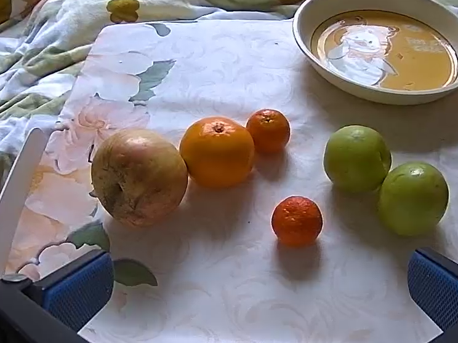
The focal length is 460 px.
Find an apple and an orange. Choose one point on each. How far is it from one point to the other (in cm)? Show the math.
Apple: at (356, 153), depth ~ 32.7 cm
Orange: at (216, 145), depth ~ 33.5 cm
Gap across the image ~ 10.2 cm
Depth gap = 33.5 - 32.7 = 0.8 cm
Total distance = sqrt(gap across the image**2 + depth gap**2) = sqrt(10.2**2 + 0.8**2) = 10.2 cm
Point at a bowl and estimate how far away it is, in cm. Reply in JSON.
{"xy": [336, 1], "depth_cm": 50.2}
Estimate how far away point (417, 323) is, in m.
0.28
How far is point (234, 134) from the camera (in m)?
0.34
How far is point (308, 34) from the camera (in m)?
0.47
